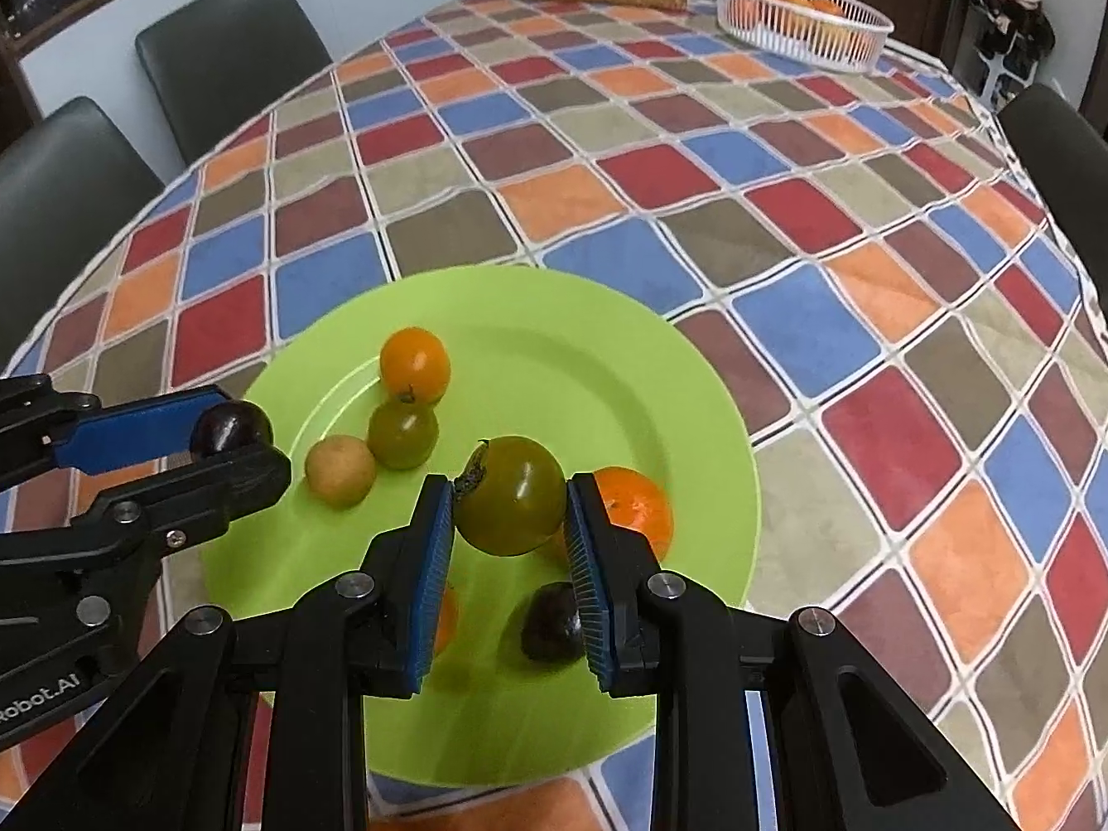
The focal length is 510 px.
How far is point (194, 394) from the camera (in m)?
0.132
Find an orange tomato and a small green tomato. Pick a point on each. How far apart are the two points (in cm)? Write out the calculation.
Orange tomato: at (416, 365), depth ≈ 20.3 cm
Small green tomato: at (404, 433), depth ≈ 19.0 cm
Gap across the image ≈ 2.6 cm
Depth gap = 20.3 - 19.0 = 1.3 cm
Distance = √(gap across the image² + depth gap²) = √(2.6² + 1.3²) = 2.9 cm
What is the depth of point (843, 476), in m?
0.182
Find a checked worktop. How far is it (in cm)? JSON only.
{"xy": [667, 179], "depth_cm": 31.7}
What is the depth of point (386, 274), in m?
0.282
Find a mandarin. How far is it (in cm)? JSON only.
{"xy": [636, 510], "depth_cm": 15.0}
